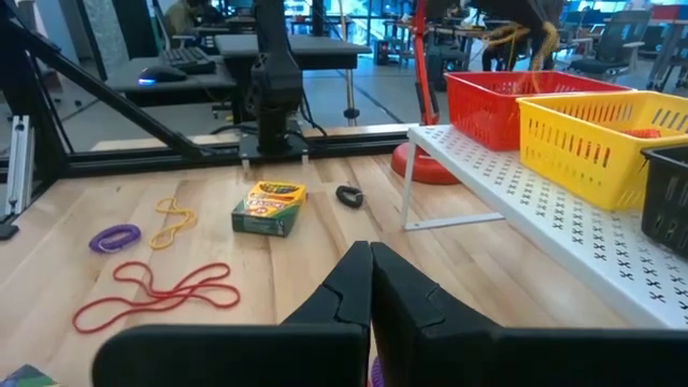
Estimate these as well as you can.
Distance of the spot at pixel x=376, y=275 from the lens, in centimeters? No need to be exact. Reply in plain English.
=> The range from the camera to the spot at pixel x=376, y=275 is 8 cm.
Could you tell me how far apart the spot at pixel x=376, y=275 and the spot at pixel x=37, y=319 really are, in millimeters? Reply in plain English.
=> The actual distance between the spot at pixel x=376, y=275 and the spot at pixel x=37, y=319 is close to 388 mm.
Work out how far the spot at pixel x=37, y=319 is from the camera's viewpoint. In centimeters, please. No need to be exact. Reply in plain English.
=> The spot at pixel x=37, y=319 appears at a camera distance of 32 cm.
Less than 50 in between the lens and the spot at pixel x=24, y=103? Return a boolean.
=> true
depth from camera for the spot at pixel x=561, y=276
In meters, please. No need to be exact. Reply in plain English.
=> From where the picture was taken, the spot at pixel x=561, y=276 is about 0.39 m away.
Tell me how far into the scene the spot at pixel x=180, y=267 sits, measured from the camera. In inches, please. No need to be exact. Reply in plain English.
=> From where the picture was taken, the spot at pixel x=180, y=267 is about 15 in away.
